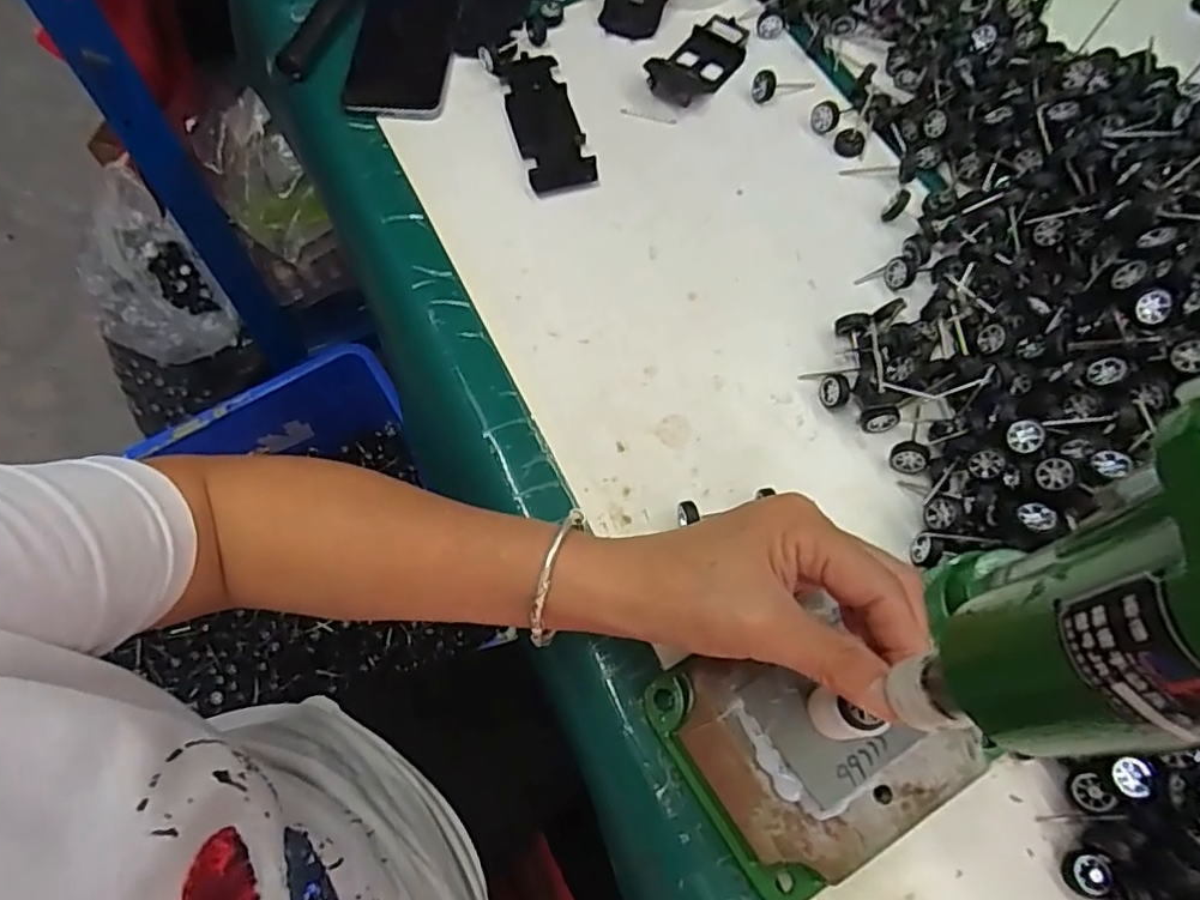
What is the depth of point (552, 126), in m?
0.507
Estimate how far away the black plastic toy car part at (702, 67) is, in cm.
52.8
